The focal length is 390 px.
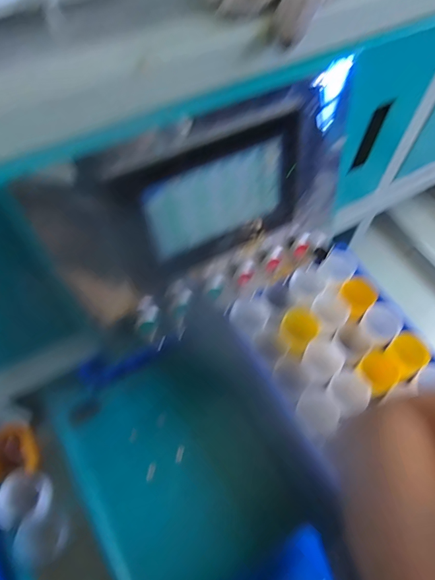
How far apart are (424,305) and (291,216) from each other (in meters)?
0.553

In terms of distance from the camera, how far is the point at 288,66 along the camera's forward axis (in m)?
0.352

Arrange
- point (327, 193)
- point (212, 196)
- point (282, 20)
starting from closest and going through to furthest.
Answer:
point (282, 20), point (212, 196), point (327, 193)

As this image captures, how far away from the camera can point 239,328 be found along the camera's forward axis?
2.126ft

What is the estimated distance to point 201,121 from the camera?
355 millimetres

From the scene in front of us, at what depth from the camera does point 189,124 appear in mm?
351

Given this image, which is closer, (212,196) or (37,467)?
(212,196)

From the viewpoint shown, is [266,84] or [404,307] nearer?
[266,84]

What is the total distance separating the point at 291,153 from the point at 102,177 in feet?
0.663

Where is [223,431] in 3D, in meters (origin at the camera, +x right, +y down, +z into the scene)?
(0.011, 0.245, 0.673)

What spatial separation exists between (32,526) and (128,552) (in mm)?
145

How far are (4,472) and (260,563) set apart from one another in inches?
16.60

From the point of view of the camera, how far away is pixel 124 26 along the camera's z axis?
332 millimetres

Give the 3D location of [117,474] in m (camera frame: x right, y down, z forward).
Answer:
(-0.162, 0.299, 0.638)

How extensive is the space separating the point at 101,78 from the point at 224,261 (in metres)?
0.233

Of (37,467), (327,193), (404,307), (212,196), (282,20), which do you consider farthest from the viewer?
(404,307)

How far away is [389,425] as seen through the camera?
0.781 feet

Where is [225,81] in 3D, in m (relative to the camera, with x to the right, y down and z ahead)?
(0.007, -0.181, 0.347)

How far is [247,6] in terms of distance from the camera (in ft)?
1.103

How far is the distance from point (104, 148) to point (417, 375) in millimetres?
574

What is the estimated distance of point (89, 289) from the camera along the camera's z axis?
16.65 inches

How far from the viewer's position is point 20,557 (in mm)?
563

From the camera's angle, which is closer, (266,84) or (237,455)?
(266,84)
